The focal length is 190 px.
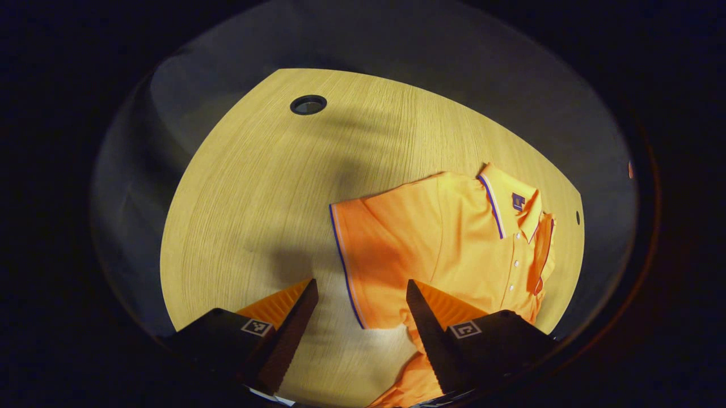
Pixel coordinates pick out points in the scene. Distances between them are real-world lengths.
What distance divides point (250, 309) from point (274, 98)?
0.336 meters

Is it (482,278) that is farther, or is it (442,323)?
(482,278)

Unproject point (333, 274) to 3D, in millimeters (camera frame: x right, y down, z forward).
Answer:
(-30, 78, 175)

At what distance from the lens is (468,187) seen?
214 mm

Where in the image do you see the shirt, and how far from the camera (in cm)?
(454, 243), 19.4 cm

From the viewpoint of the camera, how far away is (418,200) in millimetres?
207

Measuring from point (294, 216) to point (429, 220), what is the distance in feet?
0.501

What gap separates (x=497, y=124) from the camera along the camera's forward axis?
293mm

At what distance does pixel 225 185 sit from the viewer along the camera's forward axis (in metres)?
0.182

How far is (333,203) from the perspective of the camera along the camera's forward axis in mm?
197

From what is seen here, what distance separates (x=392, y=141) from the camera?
23.1cm

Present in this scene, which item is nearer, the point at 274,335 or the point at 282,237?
the point at 274,335

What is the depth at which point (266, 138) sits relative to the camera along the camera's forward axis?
20.9cm

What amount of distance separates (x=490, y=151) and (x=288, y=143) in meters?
0.341

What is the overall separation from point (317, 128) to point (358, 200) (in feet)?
0.428

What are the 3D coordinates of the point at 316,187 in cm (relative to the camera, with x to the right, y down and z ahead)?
(-5.2, -2.6, 19.9)

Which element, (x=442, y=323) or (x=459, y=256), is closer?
(x=442, y=323)

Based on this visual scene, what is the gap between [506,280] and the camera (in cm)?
18.6
